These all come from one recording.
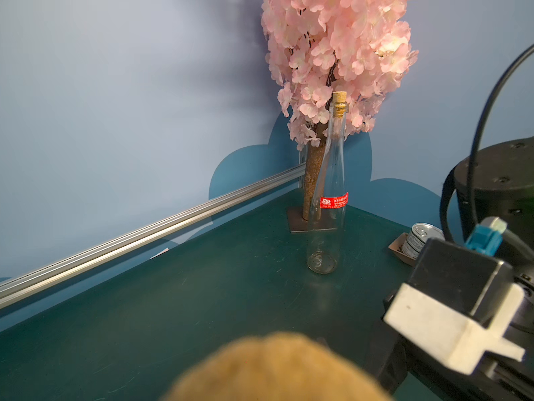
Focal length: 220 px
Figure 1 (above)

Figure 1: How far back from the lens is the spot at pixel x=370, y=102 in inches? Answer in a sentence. Seen from the camera, the spot at pixel x=370, y=102 lies at a depth of 23.5 inches.
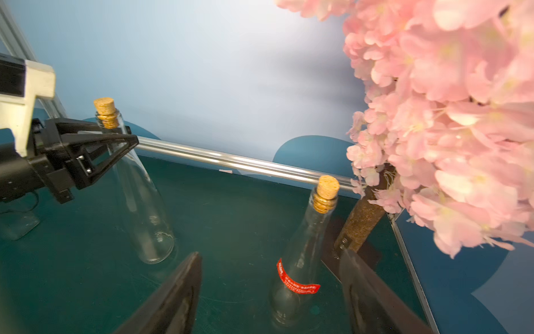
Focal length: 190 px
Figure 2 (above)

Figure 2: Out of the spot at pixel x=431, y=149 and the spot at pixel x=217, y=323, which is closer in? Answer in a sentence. Comparing the spot at pixel x=431, y=149 with the spot at pixel x=217, y=323, the nearer to the camera is the spot at pixel x=431, y=149.
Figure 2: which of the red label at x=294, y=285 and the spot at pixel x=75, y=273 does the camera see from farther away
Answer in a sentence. Out of the red label at x=294, y=285 and the spot at pixel x=75, y=273, the one further from the camera is the spot at pixel x=75, y=273.
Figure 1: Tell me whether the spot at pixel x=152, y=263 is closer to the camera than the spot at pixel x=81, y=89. no
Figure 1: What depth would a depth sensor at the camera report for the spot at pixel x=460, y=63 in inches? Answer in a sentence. The distance between the lens and the spot at pixel x=460, y=63 is 20.4 inches.
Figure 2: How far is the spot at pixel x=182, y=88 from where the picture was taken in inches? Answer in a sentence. The depth of the spot at pixel x=182, y=88 is 22.3 inches.
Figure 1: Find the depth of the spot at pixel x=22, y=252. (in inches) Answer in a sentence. The distance from the camera to the spot at pixel x=22, y=252 comes out to 16.6 inches.
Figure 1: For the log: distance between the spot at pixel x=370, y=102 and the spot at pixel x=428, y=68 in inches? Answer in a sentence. As the crow flies, the spot at pixel x=370, y=102 to the spot at pixel x=428, y=68 is 5.7 inches.
